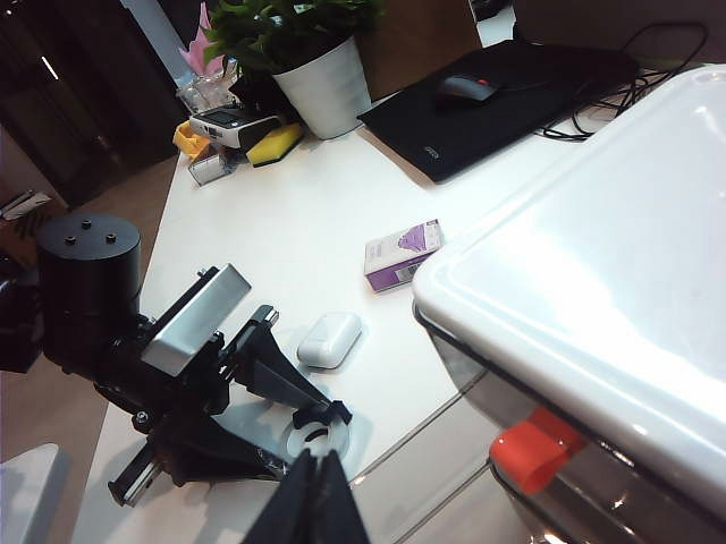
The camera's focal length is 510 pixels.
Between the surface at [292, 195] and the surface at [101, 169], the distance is 430 centimeters.
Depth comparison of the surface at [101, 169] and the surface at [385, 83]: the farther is the surface at [101, 169].
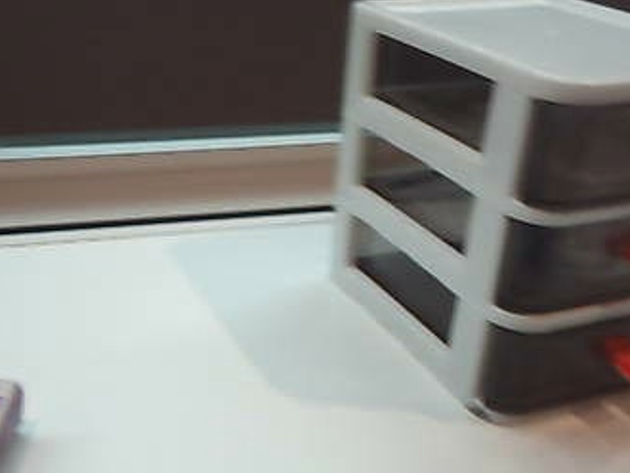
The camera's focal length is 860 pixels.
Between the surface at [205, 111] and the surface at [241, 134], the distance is 4 centimeters.
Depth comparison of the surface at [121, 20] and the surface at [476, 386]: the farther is the surface at [121, 20].
